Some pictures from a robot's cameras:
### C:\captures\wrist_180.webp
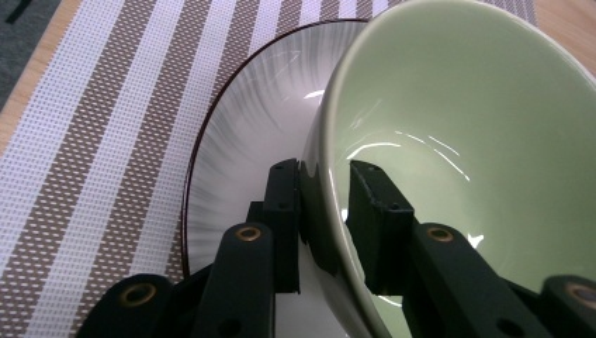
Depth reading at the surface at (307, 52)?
about 5 in
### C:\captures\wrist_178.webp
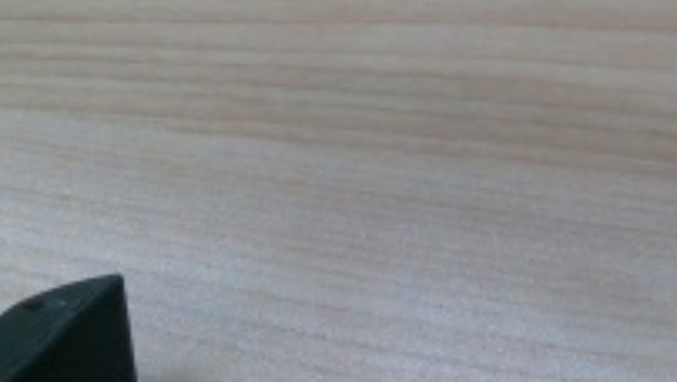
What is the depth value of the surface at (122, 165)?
about 5 in
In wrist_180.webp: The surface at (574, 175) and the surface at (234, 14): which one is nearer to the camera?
the surface at (574, 175)
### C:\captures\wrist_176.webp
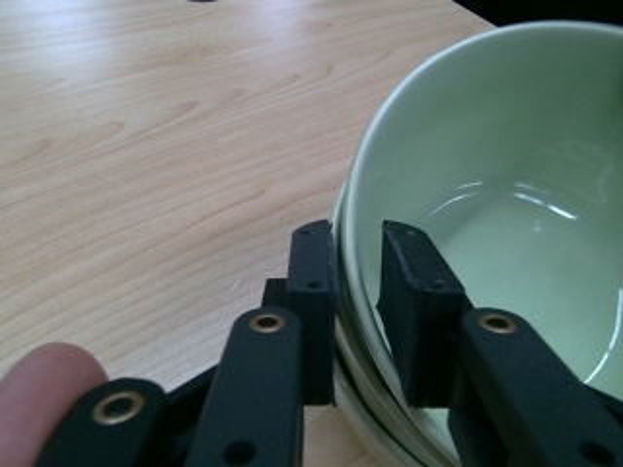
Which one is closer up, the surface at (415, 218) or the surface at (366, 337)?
the surface at (366, 337)
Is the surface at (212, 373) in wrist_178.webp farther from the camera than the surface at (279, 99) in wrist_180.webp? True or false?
false
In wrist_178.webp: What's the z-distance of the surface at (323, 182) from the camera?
about 5 in
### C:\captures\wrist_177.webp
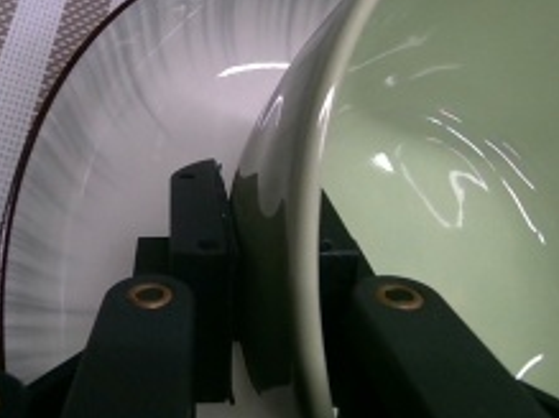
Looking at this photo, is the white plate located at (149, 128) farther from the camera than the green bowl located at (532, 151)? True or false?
false
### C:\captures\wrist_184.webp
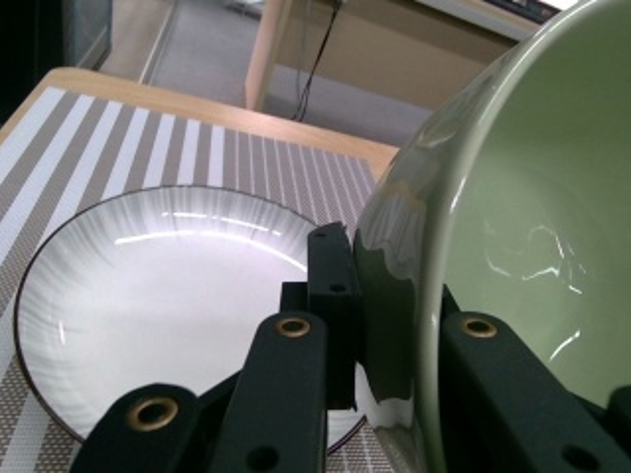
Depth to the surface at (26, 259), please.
about 9 in
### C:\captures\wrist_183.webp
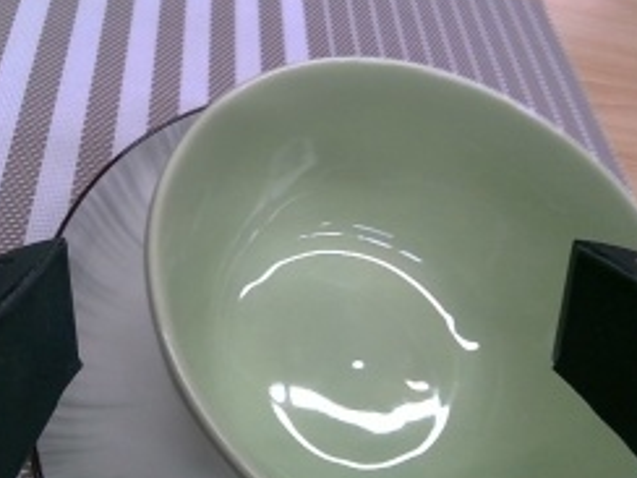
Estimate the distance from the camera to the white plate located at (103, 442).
about 5 in
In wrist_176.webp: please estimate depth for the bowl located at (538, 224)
about 6 in
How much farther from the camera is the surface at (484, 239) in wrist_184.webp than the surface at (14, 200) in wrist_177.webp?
3 in
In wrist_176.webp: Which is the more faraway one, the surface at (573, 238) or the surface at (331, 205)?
the surface at (331, 205)
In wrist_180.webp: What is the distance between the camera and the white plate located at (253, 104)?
about 5 in
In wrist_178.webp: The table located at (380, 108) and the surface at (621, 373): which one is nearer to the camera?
the surface at (621, 373)
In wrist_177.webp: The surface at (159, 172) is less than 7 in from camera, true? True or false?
true
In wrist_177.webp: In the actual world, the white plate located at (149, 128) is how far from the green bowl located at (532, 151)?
about 5 in
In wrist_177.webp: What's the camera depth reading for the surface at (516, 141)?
about 7 in
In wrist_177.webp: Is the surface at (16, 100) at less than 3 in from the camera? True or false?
false
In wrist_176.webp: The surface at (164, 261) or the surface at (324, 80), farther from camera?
the surface at (324, 80)
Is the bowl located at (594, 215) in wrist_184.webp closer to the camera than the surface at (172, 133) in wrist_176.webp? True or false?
true
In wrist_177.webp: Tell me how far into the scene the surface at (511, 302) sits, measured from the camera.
about 7 in
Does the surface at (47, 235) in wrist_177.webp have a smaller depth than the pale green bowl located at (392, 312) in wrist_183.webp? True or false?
true
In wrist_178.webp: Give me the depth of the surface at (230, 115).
about 5 in
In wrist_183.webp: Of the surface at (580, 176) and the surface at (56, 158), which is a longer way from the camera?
the surface at (56, 158)
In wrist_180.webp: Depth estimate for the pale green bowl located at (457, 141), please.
about 5 in
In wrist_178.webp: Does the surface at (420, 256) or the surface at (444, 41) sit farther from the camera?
the surface at (444, 41)
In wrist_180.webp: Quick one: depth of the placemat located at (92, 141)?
about 4 in
